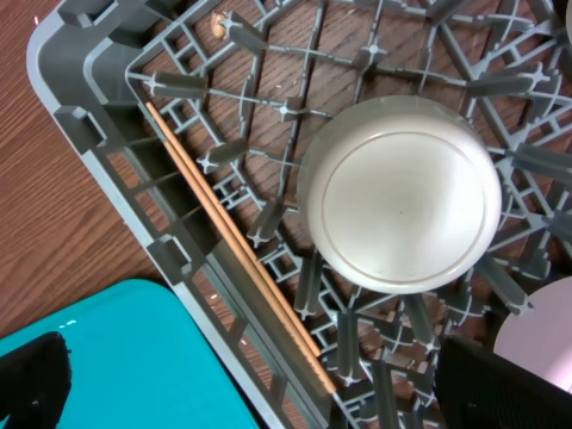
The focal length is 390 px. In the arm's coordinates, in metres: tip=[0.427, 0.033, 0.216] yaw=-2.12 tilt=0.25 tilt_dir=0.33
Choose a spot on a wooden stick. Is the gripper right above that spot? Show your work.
Wooden stick: pixel (216, 212)
Where the gripper would land: (299, 213)
Error right in the picture ≈ -0.070 m
Error up in the picture ≈ -0.020 m
Picture right, in the arm's axes = (cos(yaw), sin(yaw)) = (cos(-2.12), sin(-2.12)) = (-0.522, -0.853)
Picture up, in the arm's axes = (-sin(yaw), cos(yaw)) = (0.853, -0.522)
Move = error right · picture right + error up · picture up = -0.070 · (-0.522, -0.853) + (-0.020) · (0.853, -0.522) = (0.019, 0.070) m
New position = tip + move = (0.427, 0.033) + (0.019, 0.070) = (0.446, 0.103) m
Distance to move = √(0.019² + 0.070²) = 0.073 m
Lined up (within 0.02 m)? 0.073 ≥ 0.02, so no
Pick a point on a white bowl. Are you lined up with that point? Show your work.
White bowl: pixel (399, 191)
Where the gripper would land: (299, 213)
Error right in the picture ≈ 0.051 m
Error up in the picture ≈ 0.017 m
Picture right, in the arm's axes = (cos(yaw), sin(yaw)) = (cos(-2.12), sin(-2.12)) = (-0.522, -0.853)
Picture up, in the arm's axes = (-sin(yaw), cos(yaw)) = (0.853, -0.522)
Move = error right · picture right + error up · picture up = 0.051 · (-0.522, -0.853) + 0.017 · (0.853, -0.522) = (-0.012, -0.052) m
New position = tip + move = (0.427, 0.033) + (-0.012, -0.052) = (0.415, -0.019) m
Distance to move = √((-0.012)² + (-0.052)²) = 0.053 m
Lined up (within 0.02 m)? 0.053 ≥ 0.02, so no
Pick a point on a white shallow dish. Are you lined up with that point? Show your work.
White shallow dish: pixel (569, 341)
Where the gripper would land: (299, 213)
Error right in the picture ≈ 0.149 m
Error up in the picture ≈ -0.063 m
Picture right, in the arm's axes = (cos(yaw), sin(yaw)) = (cos(-2.12), sin(-2.12)) = (-0.522, -0.853)
Picture up, in the arm's axes = (-sin(yaw), cos(yaw)) = (0.853, -0.522)
Move = error right · picture right + error up · picture up = 0.149 · (-0.522, -0.853) + (-0.063) · (0.853, -0.522) = (-0.132, -0.094) m
New position = tip + move = (0.427, 0.033) + (-0.132, -0.094) = (0.295, -0.061) m
Distance to move = √((-0.132)² + (-0.094)²) = 0.162 m
Lined up (within 0.02 m)? 0.162 ≥ 0.02, so no
